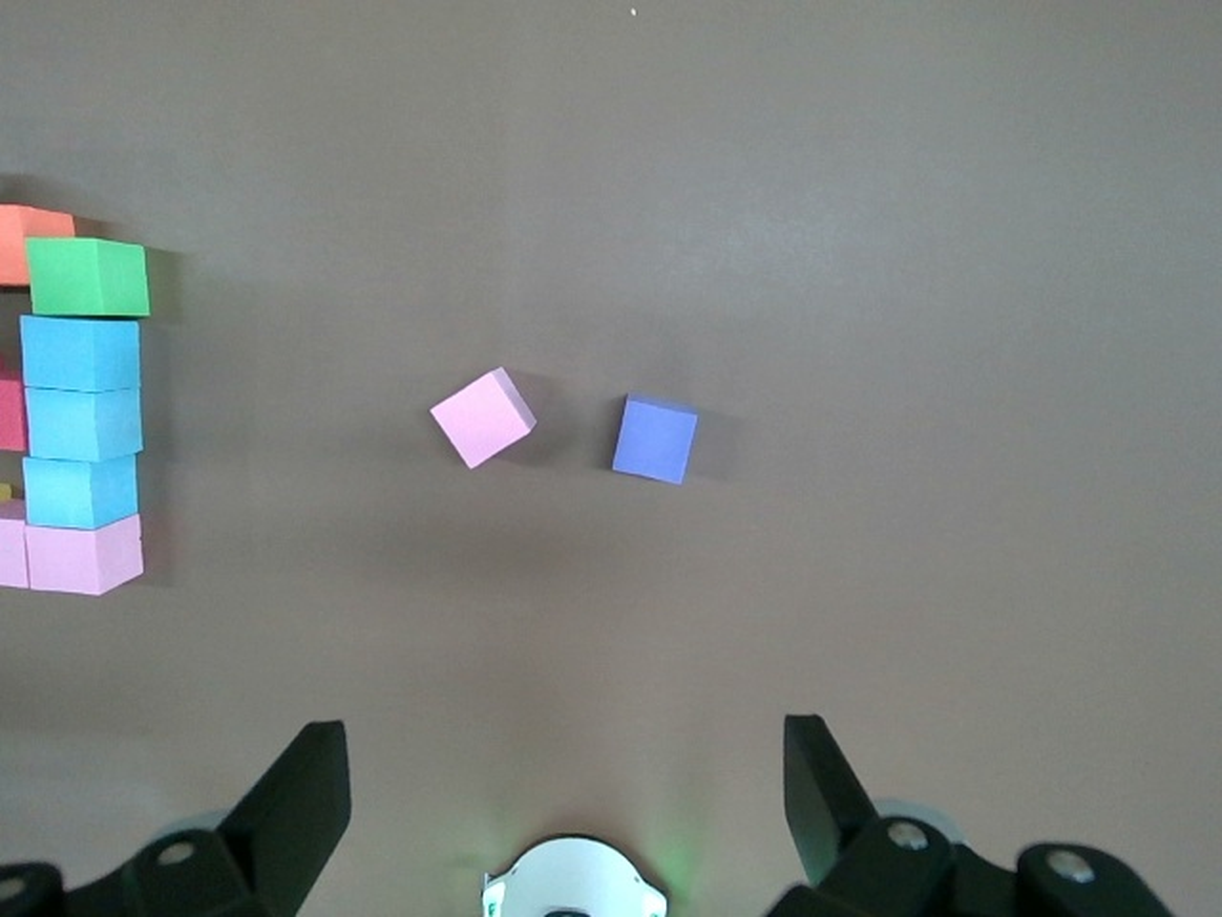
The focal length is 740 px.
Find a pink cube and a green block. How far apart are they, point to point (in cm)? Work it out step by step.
Pink cube: at (14, 572), depth: about 65.0 cm
Green block: at (96, 277), depth: about 60.2 cm
Difference across the image: about 27.1 cm
Depth difference = 65.0 - 60.2 = 4.8 cm
Total distance = sqrt(difference across the image^2 + depth difference^2) = sqrt(27.1^2 + 4.8^2) = 27.5 cm
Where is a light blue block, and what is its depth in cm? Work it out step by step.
Position in the image: (69, 495)
Edge pixels: (79, 463), (82, 528)
Apparent size = sqrt((82 - 79)^2 + (528 - 463)^2) = 65 px
Real size: about 5.7 cm
Distance = focal length * real size / apparent size = 740 * 5.7 / 65 = 64.9 cm
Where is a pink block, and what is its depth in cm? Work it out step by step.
Position in the image: (485, 419)
Edge pixels: (450, 439), (520, 395)
Apparent size = sqrt((520 - 450)^2 + (439 - 395)^2) = 83 px
Real size: about 6.8 cm
Distance = focal length * real size / apparent size = 740 * 6.8 / 83 = 60.6 cm
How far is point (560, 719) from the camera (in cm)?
72.6
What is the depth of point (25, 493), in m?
0.637
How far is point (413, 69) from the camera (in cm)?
61.6
